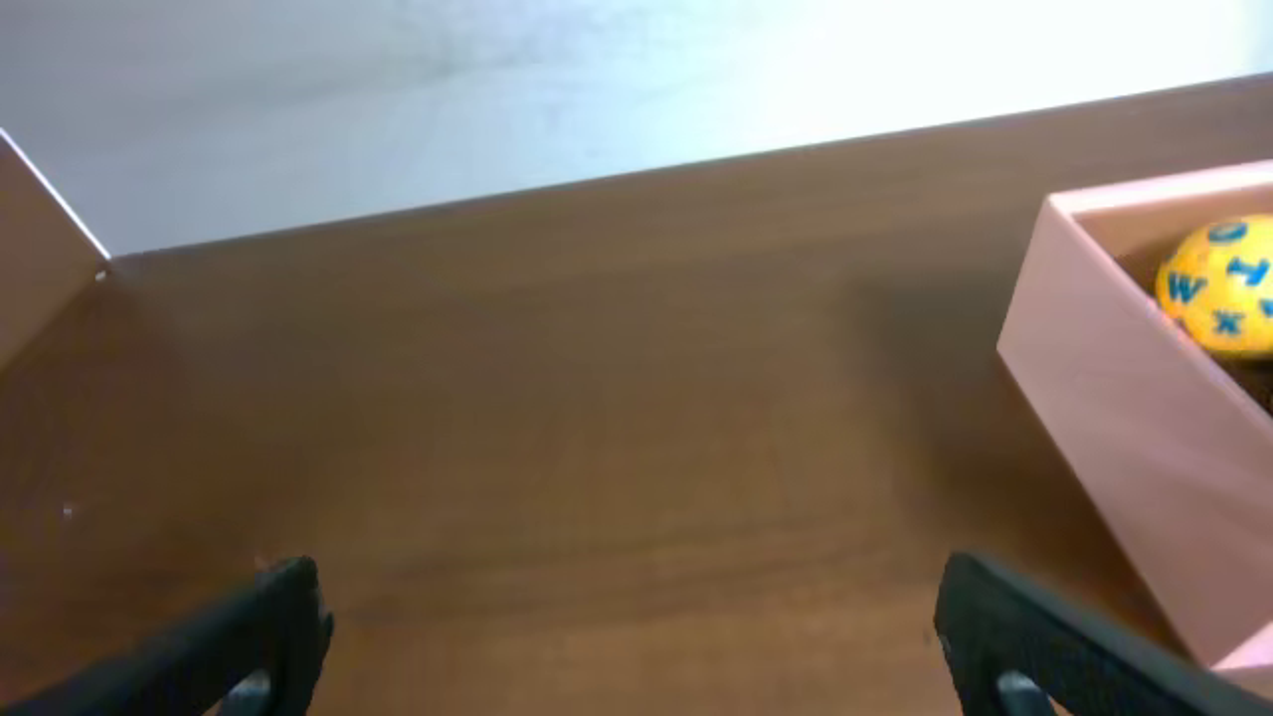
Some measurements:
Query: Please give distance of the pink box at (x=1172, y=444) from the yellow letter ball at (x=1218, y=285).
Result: 9 centimetres
